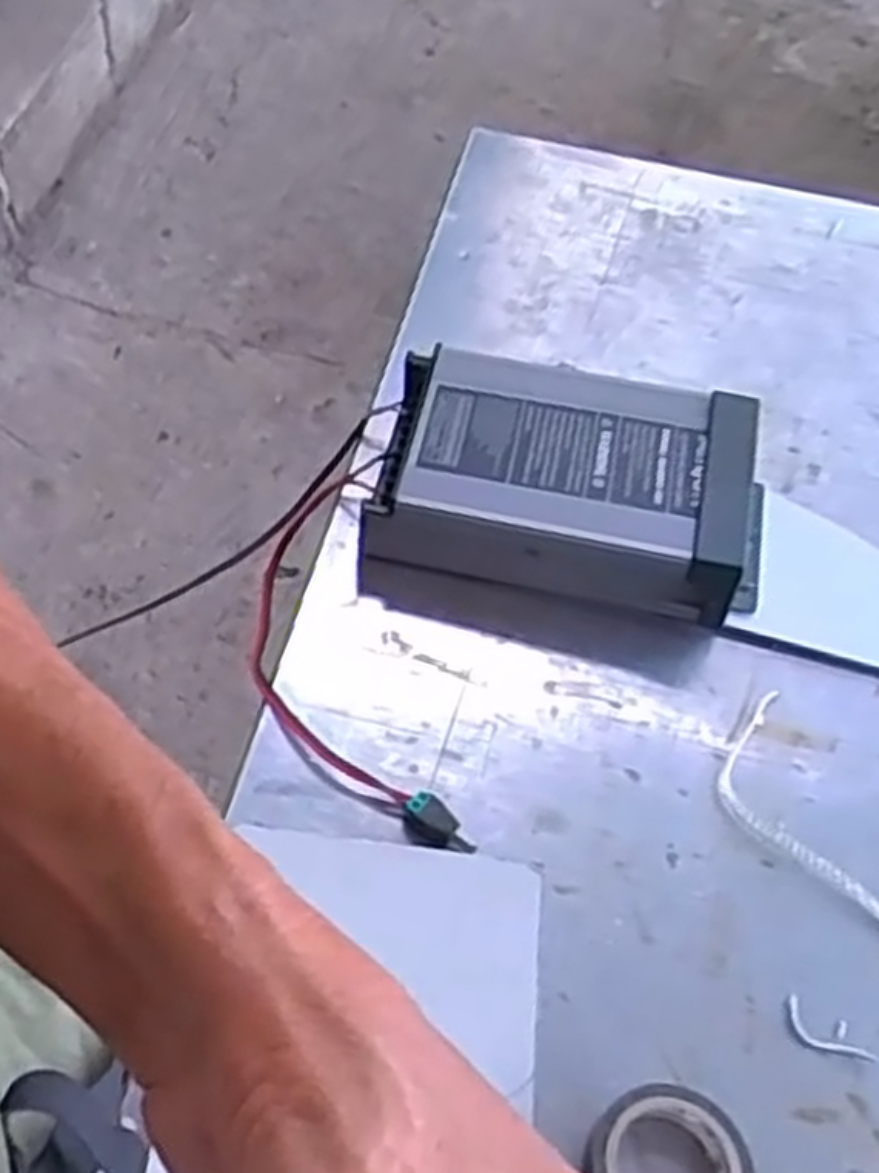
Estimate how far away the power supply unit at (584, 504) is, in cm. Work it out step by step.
Endpoints: (393, 440), (752, 512)
Physical span ≈ 18.1 cm
Span in pixels = √((752 - 393)² + (512 - 440)²) = 366 px
Focal length ≈ 1190 px
Depth = focal length × physical span / span in pixels = 1190 × 18.1 / 366 = 58.8 cm
